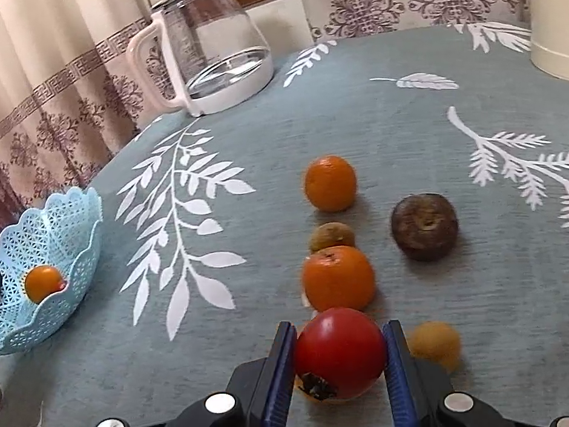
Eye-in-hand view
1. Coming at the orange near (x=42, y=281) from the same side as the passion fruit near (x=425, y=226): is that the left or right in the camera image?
right
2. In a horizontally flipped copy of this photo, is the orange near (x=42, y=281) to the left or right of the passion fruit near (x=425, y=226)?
right
